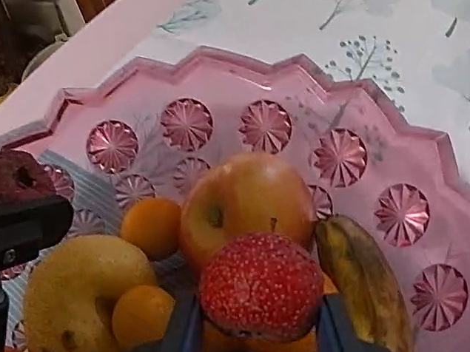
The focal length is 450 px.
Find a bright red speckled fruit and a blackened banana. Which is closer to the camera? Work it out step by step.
Bright red speckled fruit: at (261, 287), depth ≈ 10.8 cm
Blackened banana: at (365, 272), depth ≈ 17.6 cm
Compare the depths: 10.8 < 17.6
Closer: bright red speckled fruit
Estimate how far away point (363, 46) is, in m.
0.32
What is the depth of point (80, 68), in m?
0.34
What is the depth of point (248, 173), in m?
0.19
